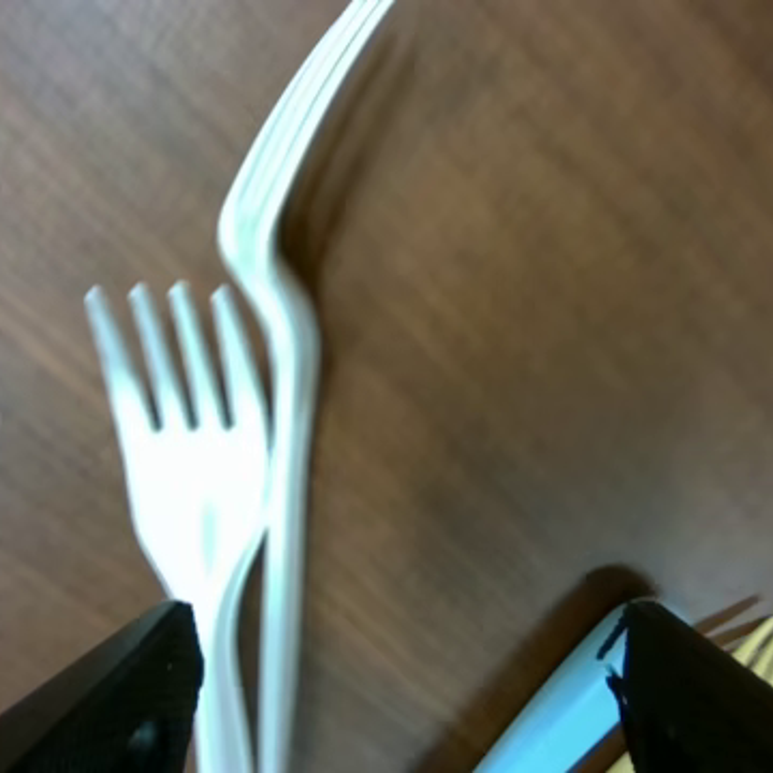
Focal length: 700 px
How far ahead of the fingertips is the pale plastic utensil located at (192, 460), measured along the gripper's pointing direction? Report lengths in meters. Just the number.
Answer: 0.041
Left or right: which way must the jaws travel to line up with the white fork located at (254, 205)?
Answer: left
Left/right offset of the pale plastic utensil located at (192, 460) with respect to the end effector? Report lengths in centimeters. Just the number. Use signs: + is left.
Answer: +4.1
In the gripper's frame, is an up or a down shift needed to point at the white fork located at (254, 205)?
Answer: up
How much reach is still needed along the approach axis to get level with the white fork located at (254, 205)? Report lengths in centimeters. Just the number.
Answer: 5.1
